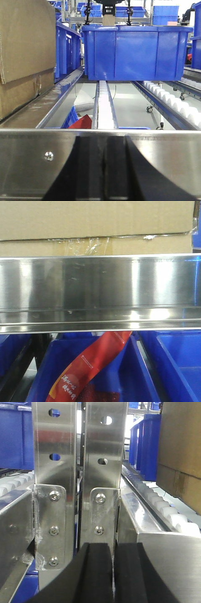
**Question:** please estimate depth for the spot at pixel (115, 550)
(in cm)
**Answer:** 9.9 centimeters

**Question:** The counter at pixel (162, 507) is how far from the camera, in cm?
**Answer:** 34.4 centimeters

**Question:** The spot at pixel (175, 426) further away than the spot at pixel (43, 450)? Yes or no?
**Answer:** yes

**Question:** Depth to the spot at pixel (114, 432), please. (in cm)
**Answer:** 26.5 centimeters

**Question:** In terms of depth, which comes first from the camera: the spot at pixel (108, 449) or the spot at pixel (98, 581)?
**Answer:** the spot at pixel (98, 581)

**Question:** distance camera the spot at pixel (104, 440)
(in cm)
**Answer:** 26.9 centimeters

